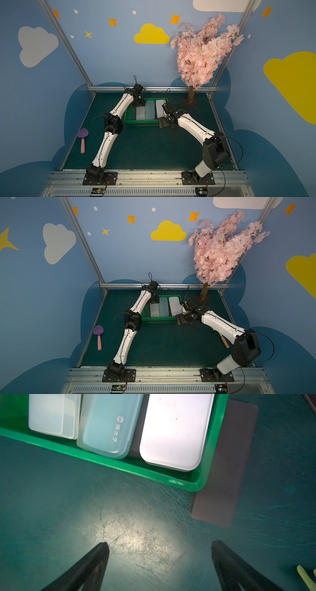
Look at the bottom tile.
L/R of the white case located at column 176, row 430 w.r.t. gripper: right
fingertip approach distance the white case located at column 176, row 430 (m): 0.113
